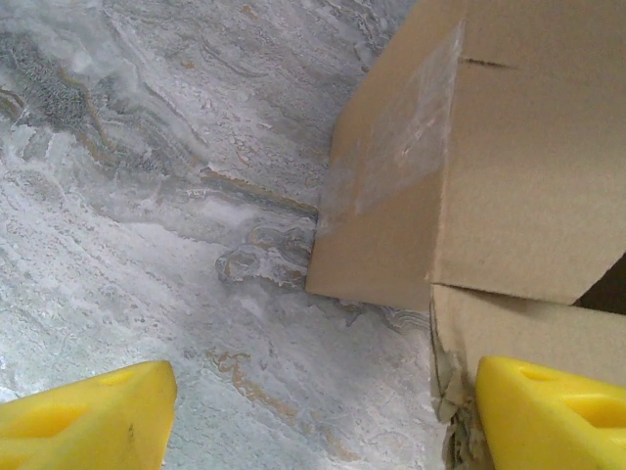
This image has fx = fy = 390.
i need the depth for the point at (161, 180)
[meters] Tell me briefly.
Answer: Seen from the camera, the point at (161, 180) lies at a depth of 0.251 m.
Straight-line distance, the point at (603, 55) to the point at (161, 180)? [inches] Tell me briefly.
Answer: A string stretched from the point at (603, 55) to the point at (161, 180) would measure 9.2 in.
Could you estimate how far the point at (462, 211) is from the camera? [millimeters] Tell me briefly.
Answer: The estimated depth of the point at (462, 211) from the camera is 115 mm.
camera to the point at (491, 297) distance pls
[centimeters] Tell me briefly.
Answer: The depth of the point at (491, 297) is 11.2 cm.
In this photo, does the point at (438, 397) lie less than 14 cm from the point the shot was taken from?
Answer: Yes
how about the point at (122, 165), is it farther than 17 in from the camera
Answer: No
